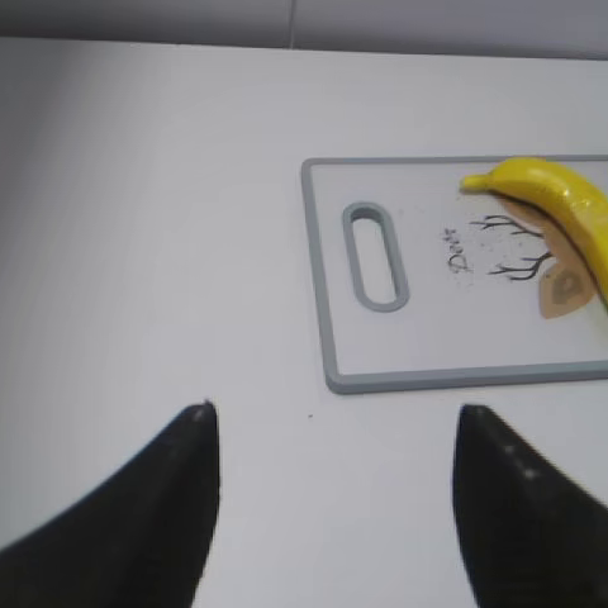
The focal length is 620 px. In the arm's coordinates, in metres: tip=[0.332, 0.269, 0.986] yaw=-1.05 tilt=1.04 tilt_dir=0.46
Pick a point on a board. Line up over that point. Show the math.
Board: at (424, 342)
Where the gripper would land: below the image
Offset right in the image ≈ 0.088 m
Offset up in the image ≈ 0.185 m
Image right, in the arm's axes = (cos(yaw), sin(yaw)) = (cos(-1.05), sin(-1.05)) = (0.498, -0.867)
Image up, in the arm's axes = (-sin(yaw), cos(yaw)) = (0.867, 0.498)
Move = offset right × image right + offset up × image up = 0.088 × (0.498, -0.867) + 0.185 × (0.867, 0.498) = (0.204, 0.016) m
Goal = tip + move = (0.332, 0.269) + (0.204, 0.016) = (0.536, 0.285) m
Distance to move = √(0.204² + 0.016²) = 0.205 m
Lined up before the move (within 0.02 m)? 0.205 ≥ 0.02, so no
